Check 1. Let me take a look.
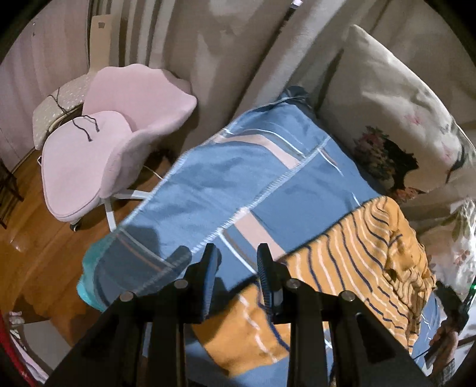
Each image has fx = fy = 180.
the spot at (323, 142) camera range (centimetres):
31.4
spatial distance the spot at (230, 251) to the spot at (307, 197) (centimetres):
13.5
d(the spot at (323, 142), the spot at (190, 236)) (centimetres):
29.6
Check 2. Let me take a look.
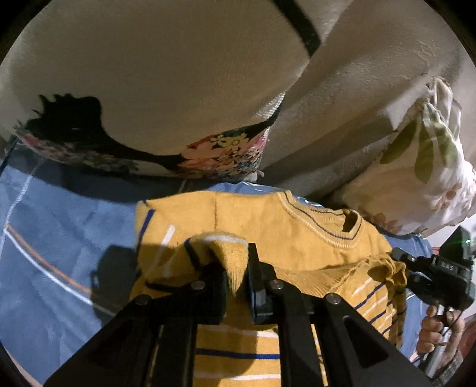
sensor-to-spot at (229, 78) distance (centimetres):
6.9
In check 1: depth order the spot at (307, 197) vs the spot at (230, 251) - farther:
spot at (307, 197)
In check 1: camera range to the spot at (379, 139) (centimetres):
26.0
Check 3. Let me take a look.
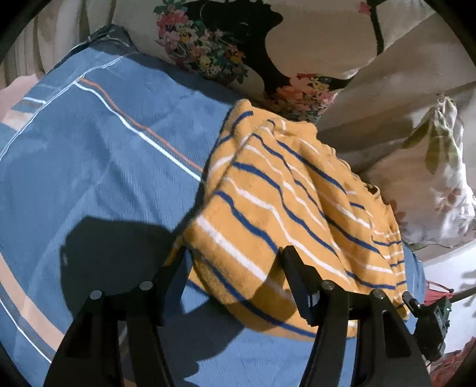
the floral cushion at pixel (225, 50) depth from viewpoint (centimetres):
14.7
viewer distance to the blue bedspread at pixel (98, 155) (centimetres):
11.5
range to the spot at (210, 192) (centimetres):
12.9
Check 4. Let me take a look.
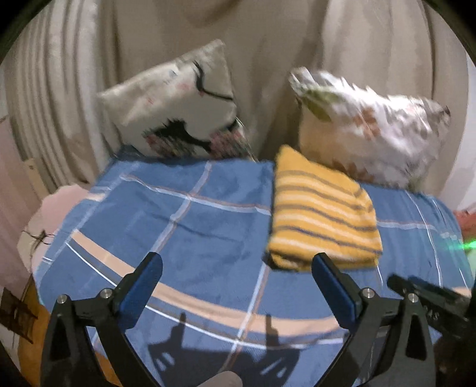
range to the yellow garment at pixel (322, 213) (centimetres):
26.3
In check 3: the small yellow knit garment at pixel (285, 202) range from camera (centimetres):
14.4
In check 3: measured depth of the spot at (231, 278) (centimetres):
10.3
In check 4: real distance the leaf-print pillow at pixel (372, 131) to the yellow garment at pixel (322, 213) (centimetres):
25.5
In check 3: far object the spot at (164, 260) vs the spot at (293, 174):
spot at (293, 174)
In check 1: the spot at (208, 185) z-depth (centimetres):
20.6
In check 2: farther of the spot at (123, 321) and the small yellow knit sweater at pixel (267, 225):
small yellow knit sweater at pixel (267, 225)
